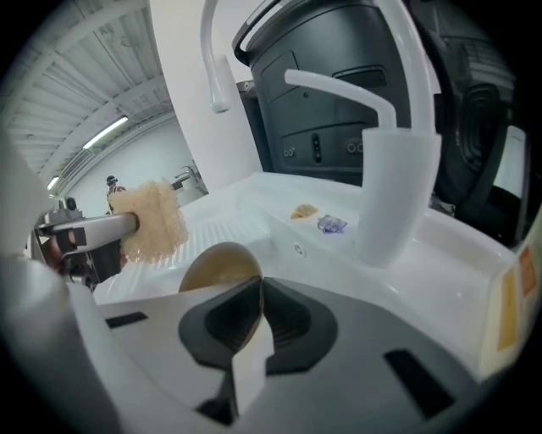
### From where this photo was taken, how far away is pixel <275, 259>? In centimeters, please. A rough figure will do.
Approx. 28 centimetres

### Range to pixel <319, 173>? In centimeters, please. A rough figure will do.
Approx. 38 centimetres

### What's the straight distance from pixel <319, 173> over to pixel <351, 200>? In centimeters, please. A rough figure will do.
Approx. 24 centimetres

### How far into the scene is pixel <190, 242>, counting from the camera? In centimeters, please. A rough figure will do.
Approx. 29 centimetres

### Is pixel <328, 236> more than 30 centimetres from where the picture was taken? True or false?
False

### From the camera, how far is pixel <164, 138>? In centimeters, please. A rough figure will do.
Approx. 260 centimetres

### Let me check the distance from pixel <164, 138> to pixel <190, 242>. In centimeters, please. A rough figure will do.
Approx. 404 centimetres

